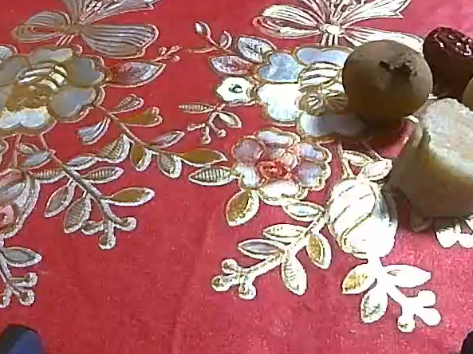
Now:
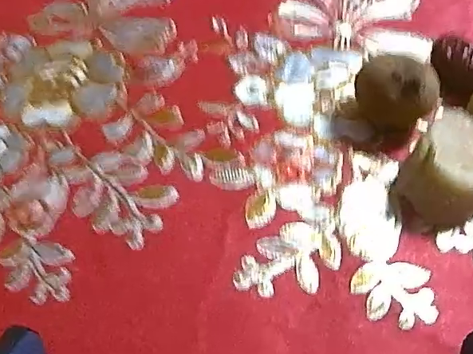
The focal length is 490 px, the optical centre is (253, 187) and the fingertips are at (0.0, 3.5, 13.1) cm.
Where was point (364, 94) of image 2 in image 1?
[352, 86]
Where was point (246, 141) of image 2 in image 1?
[229, 140]
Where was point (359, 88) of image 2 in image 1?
[347, 81]
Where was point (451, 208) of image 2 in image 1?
[448, 197]
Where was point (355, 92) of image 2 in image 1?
[343, 86]
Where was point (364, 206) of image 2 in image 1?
[356, 203]
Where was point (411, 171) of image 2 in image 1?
[404, 162]
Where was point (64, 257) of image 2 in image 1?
[32, 260]
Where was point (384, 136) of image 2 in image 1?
[375, 131]
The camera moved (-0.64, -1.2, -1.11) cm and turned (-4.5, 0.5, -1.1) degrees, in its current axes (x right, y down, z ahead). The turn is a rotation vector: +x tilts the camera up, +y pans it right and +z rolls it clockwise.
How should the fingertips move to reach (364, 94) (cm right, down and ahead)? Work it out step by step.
Match in image 1: (352, 86)
Lens distortion: small
Corrected for the turn = (352, 86) rotated by (4.5, -0.5, 1.1) degrees = (352, 47)
Parallax in y = 47 - 94 = -47 px
Pixels from centre = 47 - 187 = -140 px
Depth = (focal length * move down - pixels from centre * move ahead) / parallax = (490 * (-1.2) - (-140) * (-1.11)) / (-47) = (-588 - 155.4) / (-47) = -743.4 / (-47) = 15.8 cm
Right of the camera ~ 3.7 cm
Down from the camera ~ -3.1 cm
From the fingertips = (right, down, depth) - fingertips = (3.7, -3.1, 15.8) - (0.0, 3.5, 13.1) = (3.7, -6.6, 2.7) cm
Between the fingers? no
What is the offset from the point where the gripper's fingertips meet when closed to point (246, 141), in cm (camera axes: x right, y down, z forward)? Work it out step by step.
Match in image 1: (229, 140)
Lens distortion: small
Corrected for the turn = (229, 140) rotated by (4.5, -0.5, 1.1) degrees = (226, 100)
Parallax in y = 100 - 141 = -41 px
Pixels from centre = 100 - 187 = -87 px
Depth = (focal length * move down - pixels from centre * move ahead) / parallax = (490 * (-1.2) - (-87) * (-1.11)) / (-41) = (-588 - 96.57) / (-41) = -684.57 / (-41) = 16.7 cm
Right of the camera = (x - centre x) * depth / focal length = (246 - 253) * 16.7 / 490 = -0.2 cm
Down from the camera = (y - centre y) * depth / focal length = (141 - 187) * 16.7 / 490 = -1.6 cm
From the fingertips = (right, down, depth) - fingertips = (-0.2, -1.6, 16.7) - (0.0, 3.5, 13.1) = (-0.2, -5.1, 3.6) cm
Between the fingers? no
